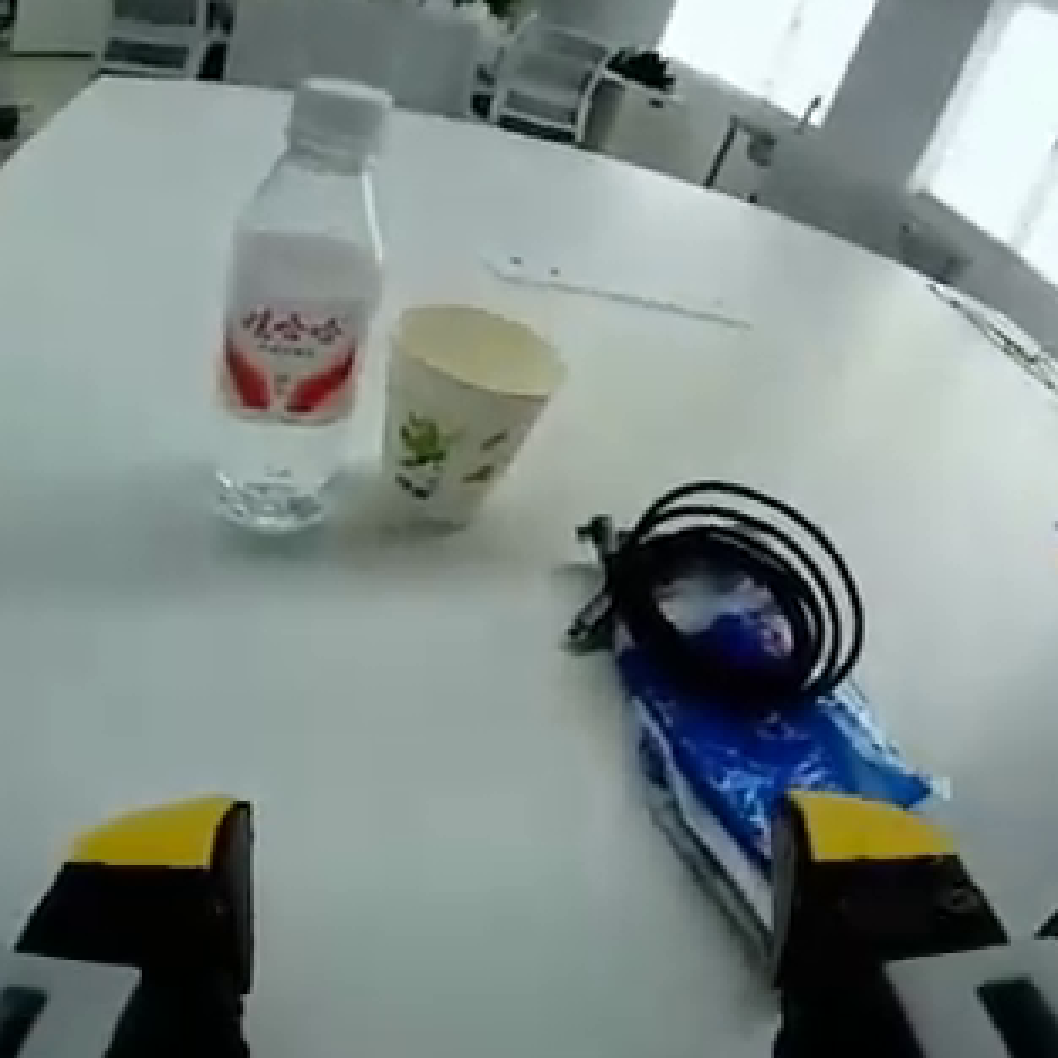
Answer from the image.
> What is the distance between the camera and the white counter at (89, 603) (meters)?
It's 0.227 meters away.
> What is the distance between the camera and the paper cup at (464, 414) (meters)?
It's 0.275 meters away.
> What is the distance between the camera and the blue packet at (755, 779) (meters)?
It's 0.242 meters away.
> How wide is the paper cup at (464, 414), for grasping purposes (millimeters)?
It measures about 60 millimeters.
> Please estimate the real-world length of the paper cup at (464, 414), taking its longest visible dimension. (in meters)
Probably 0.091 meters.
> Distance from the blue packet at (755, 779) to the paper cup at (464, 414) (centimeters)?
It comes to 17.9 centimeters.
